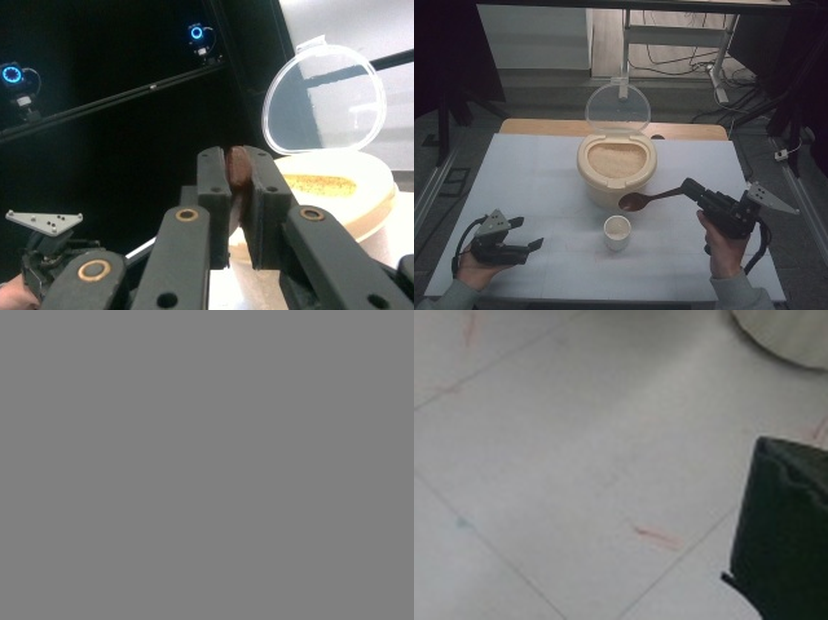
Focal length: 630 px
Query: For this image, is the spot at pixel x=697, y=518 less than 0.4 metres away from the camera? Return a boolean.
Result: true
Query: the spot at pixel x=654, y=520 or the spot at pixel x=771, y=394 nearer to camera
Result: spot at pixel x=654, y=520
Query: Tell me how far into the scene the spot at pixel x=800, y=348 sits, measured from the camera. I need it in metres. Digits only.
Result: 0.249
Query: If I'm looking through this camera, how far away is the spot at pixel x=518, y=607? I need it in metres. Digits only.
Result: 0.164
